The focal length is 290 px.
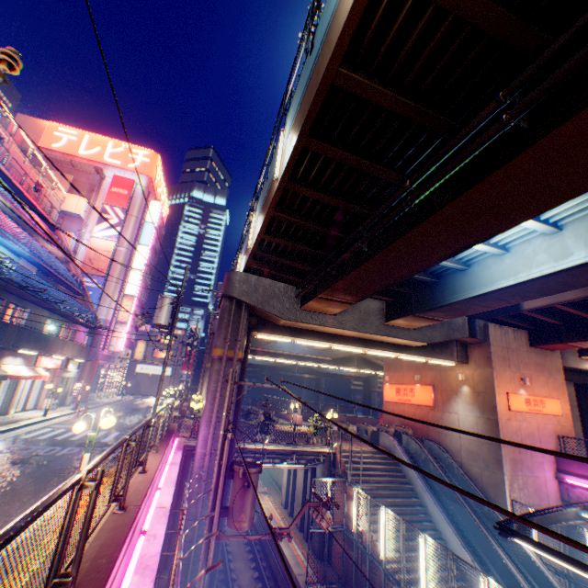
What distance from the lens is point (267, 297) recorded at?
16016 mm

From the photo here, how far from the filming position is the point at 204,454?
13.7 metres

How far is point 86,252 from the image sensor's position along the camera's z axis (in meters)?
34.8

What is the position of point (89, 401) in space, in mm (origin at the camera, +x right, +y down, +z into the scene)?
(-23054, 12071, 33156)

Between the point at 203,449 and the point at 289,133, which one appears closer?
the point at 289,133

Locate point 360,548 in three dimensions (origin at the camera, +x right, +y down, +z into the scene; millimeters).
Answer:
(3282, 12515, 14484)

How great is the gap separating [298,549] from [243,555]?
3959 millimetres

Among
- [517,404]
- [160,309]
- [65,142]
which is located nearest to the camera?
[160,309]

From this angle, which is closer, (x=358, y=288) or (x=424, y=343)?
(x=358, y=288)

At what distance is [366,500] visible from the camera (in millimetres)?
15914

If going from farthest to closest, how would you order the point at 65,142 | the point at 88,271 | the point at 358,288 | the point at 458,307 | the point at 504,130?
the point at 65,142, the point at 88,271, the point at 458,307, the point at 358,288, the point at 504,130

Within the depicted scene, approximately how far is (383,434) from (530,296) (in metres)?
14.2

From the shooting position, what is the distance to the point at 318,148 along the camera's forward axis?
24.3ft

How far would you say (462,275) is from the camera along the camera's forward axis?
12.8 m

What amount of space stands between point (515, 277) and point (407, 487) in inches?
552

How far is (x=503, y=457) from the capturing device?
17.4 m

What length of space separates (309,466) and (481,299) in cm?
1668

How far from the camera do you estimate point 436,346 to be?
2023cm

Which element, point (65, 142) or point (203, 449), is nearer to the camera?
point (203, 449)

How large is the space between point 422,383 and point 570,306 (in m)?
11.5

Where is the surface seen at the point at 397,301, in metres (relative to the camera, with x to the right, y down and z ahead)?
(5.97, 0.45, 16.98)

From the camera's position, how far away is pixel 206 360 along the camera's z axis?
1118 inches

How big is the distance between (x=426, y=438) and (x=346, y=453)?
8.02 metres
